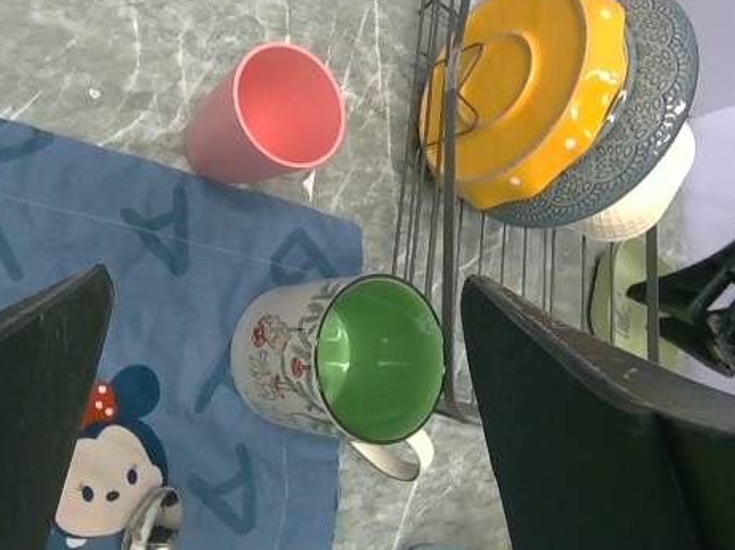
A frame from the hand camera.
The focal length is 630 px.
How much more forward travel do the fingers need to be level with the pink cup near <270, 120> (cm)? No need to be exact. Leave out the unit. 25
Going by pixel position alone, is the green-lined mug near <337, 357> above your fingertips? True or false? false
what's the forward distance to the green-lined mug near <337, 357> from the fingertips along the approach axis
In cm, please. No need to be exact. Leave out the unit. 13
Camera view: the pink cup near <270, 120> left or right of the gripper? left
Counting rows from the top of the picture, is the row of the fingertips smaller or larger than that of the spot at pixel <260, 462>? smaller
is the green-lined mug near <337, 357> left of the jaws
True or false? false
